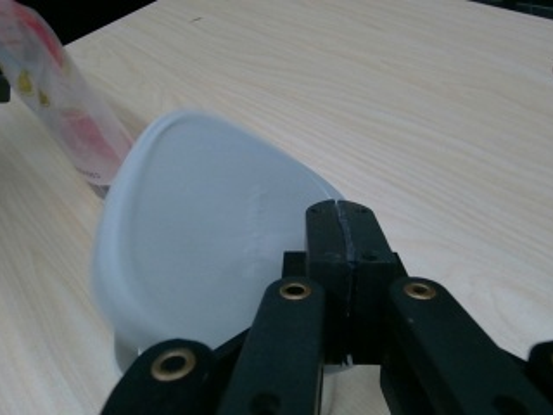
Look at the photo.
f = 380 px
i need the depth for the spot at column 476, row 350
2.2 inches
The spot at column 502, row 343: less than 11 inches from camera? Reply YES or NO.
YES
Let me know the depth of the spot at column 82, row 344.
9.9 inches
The spot at column 87, row 140 is how far from the camera?
9.2 inches
So how far away from us is the spot at column 299, row 120 in this picture?
13.9 inches
What's the camera depth reading for the spot at column 512, row 49?
14.7 inches
How much distance lies between the spot at column 87, row 140 and the spot at column 512, row 49, point to point?
16.0 inches
